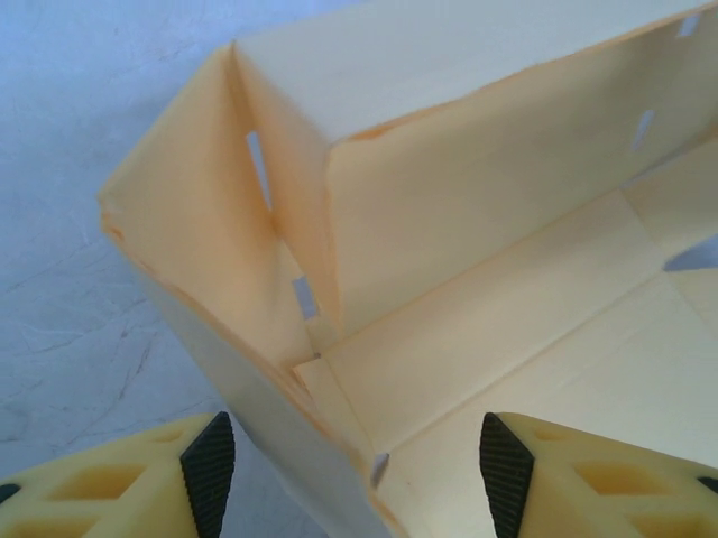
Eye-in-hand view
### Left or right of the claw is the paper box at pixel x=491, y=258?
right

